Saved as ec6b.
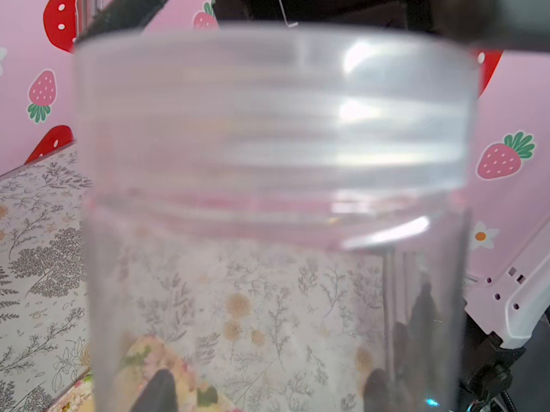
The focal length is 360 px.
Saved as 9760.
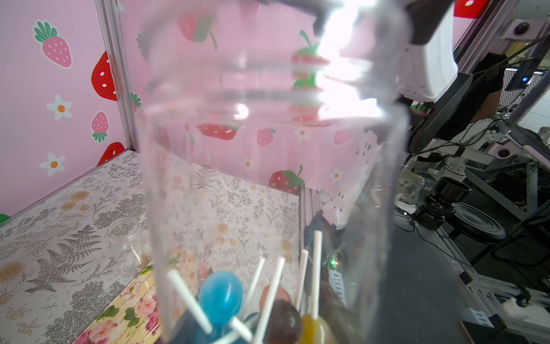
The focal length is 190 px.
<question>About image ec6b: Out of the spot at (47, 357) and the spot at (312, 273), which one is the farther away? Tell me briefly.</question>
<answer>The spot at (47, 357), by depth.</answer>
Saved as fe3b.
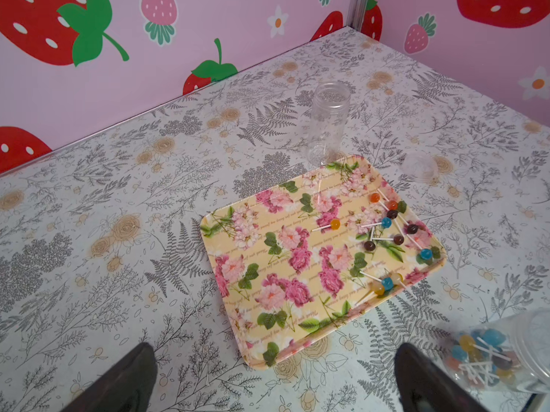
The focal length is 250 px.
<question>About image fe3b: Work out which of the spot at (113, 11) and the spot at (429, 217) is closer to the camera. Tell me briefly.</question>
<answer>The closer one is the spot at (429, 217).</answer>
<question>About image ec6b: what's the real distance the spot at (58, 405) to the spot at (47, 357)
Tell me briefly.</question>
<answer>I'd say 5.8 centimetres.</answer>
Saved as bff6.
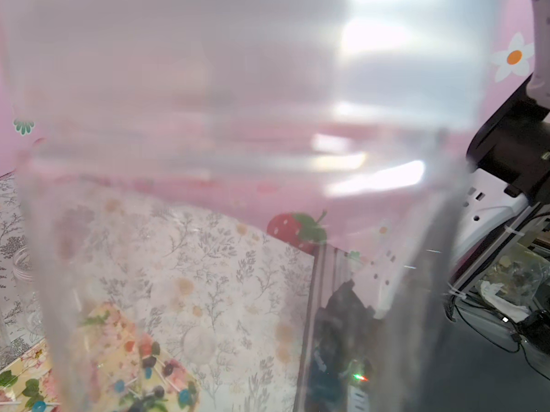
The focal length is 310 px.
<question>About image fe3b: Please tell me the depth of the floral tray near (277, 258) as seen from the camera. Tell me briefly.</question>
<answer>The floral tray near (277, 258) sits about 34.1 centimetres away.</answer>
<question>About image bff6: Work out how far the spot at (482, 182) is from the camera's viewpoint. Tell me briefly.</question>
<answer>39.1 centimetres from the camera.</answer>
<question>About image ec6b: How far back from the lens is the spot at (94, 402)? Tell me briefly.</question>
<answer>It's about 39.8 centimetres away.</answer>
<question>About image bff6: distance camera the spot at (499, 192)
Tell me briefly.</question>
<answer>It's about 37.7 centimetres away.</answer>
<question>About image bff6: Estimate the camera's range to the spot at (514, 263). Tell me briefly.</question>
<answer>Roughly 83.9 centimetres from the viewpoint.</answer>
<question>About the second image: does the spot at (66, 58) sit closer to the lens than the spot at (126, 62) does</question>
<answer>yes</answer>
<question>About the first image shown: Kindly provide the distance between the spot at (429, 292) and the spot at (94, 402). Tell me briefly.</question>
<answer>About 40.8 centimetres, straight-line.</answer>
